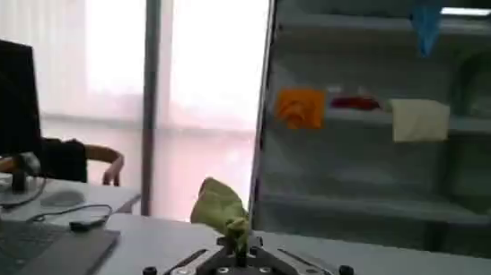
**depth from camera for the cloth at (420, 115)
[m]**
about 1.102 m

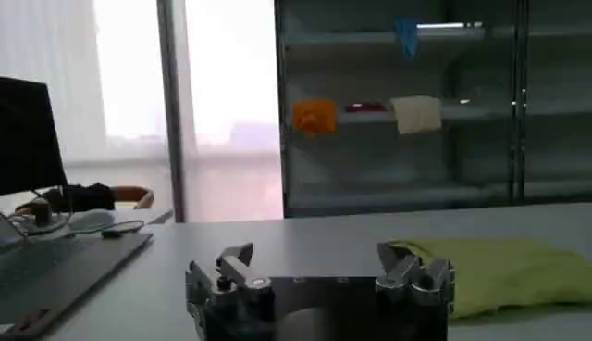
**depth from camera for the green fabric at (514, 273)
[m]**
about 0.412 m

